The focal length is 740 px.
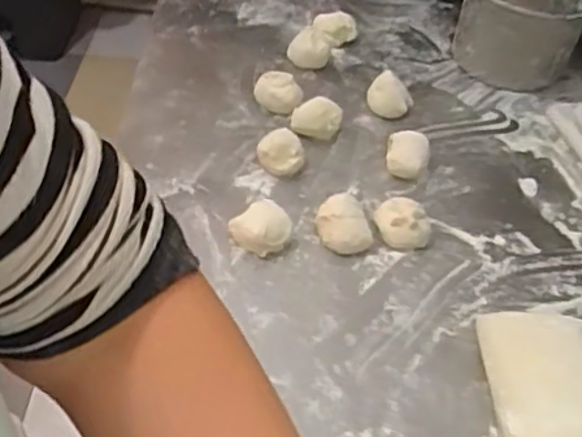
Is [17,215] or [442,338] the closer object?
[17,215]

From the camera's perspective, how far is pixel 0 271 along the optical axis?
0.842 feet

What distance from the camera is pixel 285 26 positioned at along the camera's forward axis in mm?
917

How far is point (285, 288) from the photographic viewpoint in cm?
64.5

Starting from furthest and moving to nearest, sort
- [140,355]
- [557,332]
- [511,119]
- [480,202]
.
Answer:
[511,119] → [480,202] → [557,332] → [140,355]

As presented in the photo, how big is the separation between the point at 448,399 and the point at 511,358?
0.060m

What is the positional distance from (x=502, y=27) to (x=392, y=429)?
0.479 m

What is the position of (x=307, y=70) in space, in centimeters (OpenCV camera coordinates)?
(1.9, -17.1, 85.9)

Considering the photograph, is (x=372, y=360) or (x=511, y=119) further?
(x=511, y=119)

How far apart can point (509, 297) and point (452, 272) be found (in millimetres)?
53

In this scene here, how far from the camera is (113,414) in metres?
0.290

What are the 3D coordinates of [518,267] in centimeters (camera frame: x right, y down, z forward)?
(20.8, 4.5, 68.7)

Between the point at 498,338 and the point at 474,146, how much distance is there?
276mm

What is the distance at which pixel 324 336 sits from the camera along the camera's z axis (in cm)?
61.2

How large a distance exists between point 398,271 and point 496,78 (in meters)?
0.324

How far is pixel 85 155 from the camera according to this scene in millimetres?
272

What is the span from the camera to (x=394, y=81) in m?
0.820

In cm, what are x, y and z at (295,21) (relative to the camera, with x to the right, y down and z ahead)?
(0.6, -25.0, 94.3)

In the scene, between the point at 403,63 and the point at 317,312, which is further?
the point at 403,63

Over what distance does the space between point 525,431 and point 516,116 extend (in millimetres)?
417

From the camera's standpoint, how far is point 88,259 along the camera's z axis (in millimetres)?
266

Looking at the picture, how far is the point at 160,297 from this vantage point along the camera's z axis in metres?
0.292

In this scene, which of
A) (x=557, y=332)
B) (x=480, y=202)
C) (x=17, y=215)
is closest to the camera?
(x=17, y=215)
